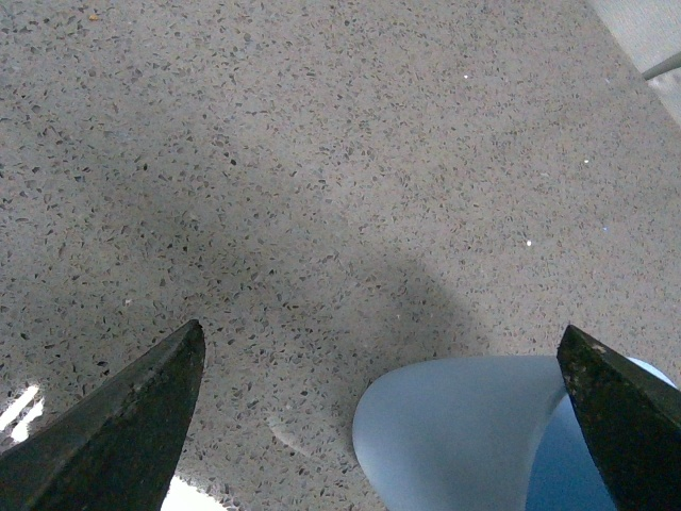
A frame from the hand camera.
how far away is the point at (227, 429) from the point at (461, 290)
In inches, please. A rough figure will do. Answer in a sentence.
From the point at (461, 290) to the point at (227, 429) it is 5 inches.
Which is nearer to us in this shot, the point at (542, 252) or the point at (410, 297)? Answer in a sentence.
Of the point at (542, 252) and the point at (410, 297), the camera is closer to the point at (410, 297).
Which one is more distant from the lens: the point at (227, 429) or the point at (461, 290)? Answer in a sentence.
Seen from the camera, of the point at (227, 429) and the point at (461, 290) the further one is the point at (461, 290).
Is the point at (158, 492) nearer to the camera than the point at (213, 86), or the other way round? Answer in a sentence.
Of the point at (213, 86) and the point at (158, 492), the one in front from the camera's view is the point at (158, 492).
Let me know the depth of the point at (306, 149). In inches, please. A rough figure will do. Answer in a sentence.
The point at (306, 149) sits 8 inches from the camera.
